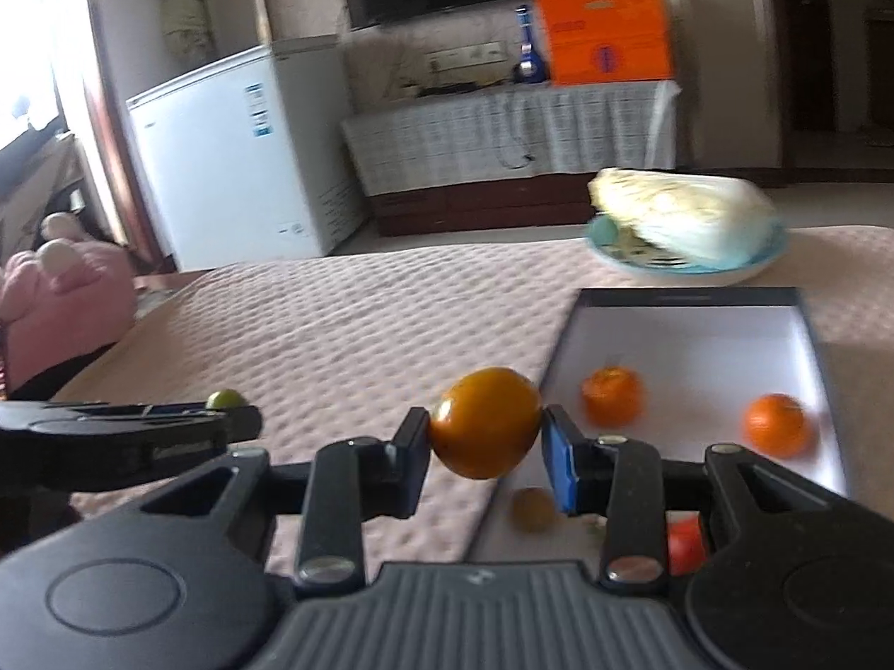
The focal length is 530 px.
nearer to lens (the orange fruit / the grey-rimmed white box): orange fruit
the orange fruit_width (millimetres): 33
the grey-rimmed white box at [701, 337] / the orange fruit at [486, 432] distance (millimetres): 294
